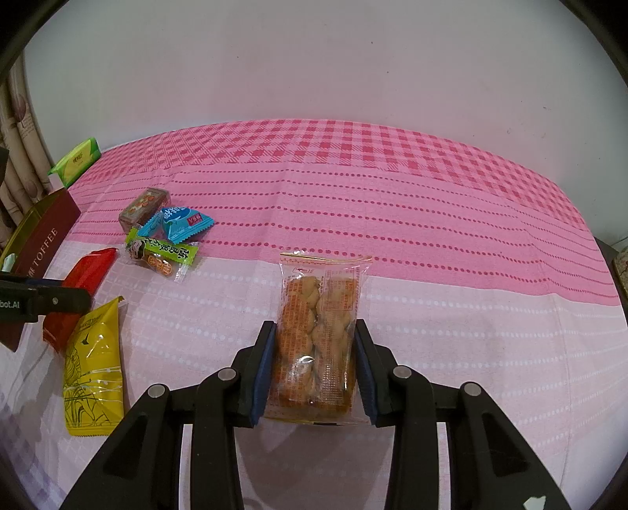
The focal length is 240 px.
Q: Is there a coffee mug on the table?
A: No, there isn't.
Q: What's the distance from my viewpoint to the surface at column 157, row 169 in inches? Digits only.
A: 10.2
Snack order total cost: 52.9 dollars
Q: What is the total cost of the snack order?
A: 52.9 dollars
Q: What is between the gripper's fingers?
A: A clear packet of brown biscuits
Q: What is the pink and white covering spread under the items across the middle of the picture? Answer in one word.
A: Tablecloth
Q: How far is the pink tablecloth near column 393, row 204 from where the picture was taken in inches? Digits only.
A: 7.6
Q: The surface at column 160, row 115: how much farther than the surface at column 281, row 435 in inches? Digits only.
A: 9.5
